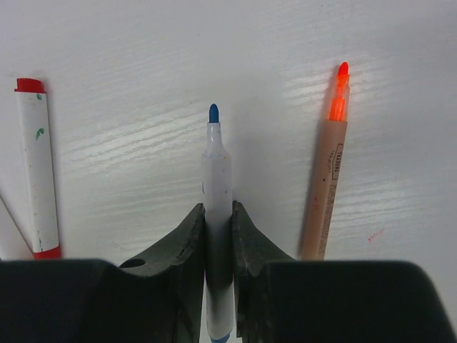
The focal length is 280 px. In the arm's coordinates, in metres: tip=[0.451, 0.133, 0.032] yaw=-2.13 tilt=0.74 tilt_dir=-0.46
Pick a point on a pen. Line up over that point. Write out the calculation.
Pen: at (316, 224)
Where the gripper would land: (220, 209)
Error right in the image: about 0.049 m
Error up in the image: about -0.007 m
Image right, in the arm's axes = (cos(yaw), sin(yaw)) = (cos(-2.13), sin(-2.13)) = (-0.531, -0.848)
Image up, in the arm's axes = (-sin(yaw), cos(yaw)) = (0.848, -0.531)
Move = error right * image right + error up * image up = 0.049 * (-0.531, -0.848) + (-0.007) * (0.848, -0.531) = (-0.032, -0.038) m
Goal = tip + move = (0.451, 0.133) + (-0.032, -0.038) = (0.419, 0.095) m
Length of the move = sqrt((-0.032)^2 + (-0.038)^2) = 0.050 m
Lined up to begin with (within 0.02 m)? 0.050 >= 0.02, so no
